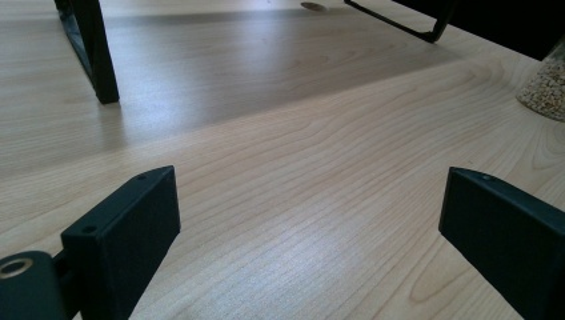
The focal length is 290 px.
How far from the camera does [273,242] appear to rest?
0.538ft

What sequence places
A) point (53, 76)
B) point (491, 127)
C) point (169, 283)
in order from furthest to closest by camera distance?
point (491, 127), point (53, 76), point (169, 283)

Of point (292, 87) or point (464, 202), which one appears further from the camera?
point (292, 87)

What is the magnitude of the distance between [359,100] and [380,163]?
0.333 feet

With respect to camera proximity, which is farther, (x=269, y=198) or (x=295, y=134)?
(x=295, y=134)

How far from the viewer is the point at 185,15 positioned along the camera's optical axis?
44.3cm

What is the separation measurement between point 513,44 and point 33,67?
2.899 feet

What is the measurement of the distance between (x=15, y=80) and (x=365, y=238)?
12.20 inches

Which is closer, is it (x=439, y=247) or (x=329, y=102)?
(x=439, y=247)

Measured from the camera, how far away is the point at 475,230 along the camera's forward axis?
0.08 m

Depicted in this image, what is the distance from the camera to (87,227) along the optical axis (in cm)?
6.1

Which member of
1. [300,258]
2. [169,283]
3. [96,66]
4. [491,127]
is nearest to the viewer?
[169,283]

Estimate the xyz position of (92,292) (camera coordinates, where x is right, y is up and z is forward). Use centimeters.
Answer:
(-4.1, -2.8, 6.2)

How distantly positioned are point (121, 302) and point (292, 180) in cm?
14.6

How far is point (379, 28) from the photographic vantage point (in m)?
0.55

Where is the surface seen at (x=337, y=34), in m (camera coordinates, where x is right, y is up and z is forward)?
(0.093, 0.214, 0.488)

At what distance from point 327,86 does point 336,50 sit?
0.13 meters

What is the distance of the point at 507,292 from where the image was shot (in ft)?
0.23

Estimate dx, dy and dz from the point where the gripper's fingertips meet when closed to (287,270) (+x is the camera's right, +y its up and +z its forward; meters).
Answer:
(-0.007, -0.050, 0.039)

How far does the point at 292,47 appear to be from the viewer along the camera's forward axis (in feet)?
1.33

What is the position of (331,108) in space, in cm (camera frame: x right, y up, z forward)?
(4.8, 5.1, 28.8)

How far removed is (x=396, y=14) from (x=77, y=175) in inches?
28.74

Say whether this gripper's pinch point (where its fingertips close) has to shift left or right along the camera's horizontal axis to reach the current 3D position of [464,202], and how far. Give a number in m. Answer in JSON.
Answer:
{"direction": "right", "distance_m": 0.043}

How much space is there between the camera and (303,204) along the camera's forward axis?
18.8cm

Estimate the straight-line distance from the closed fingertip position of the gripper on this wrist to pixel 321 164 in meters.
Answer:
0.11

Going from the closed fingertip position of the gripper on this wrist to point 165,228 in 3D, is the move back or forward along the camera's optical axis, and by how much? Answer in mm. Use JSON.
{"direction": "back", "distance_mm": 25}

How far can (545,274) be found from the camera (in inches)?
2.41
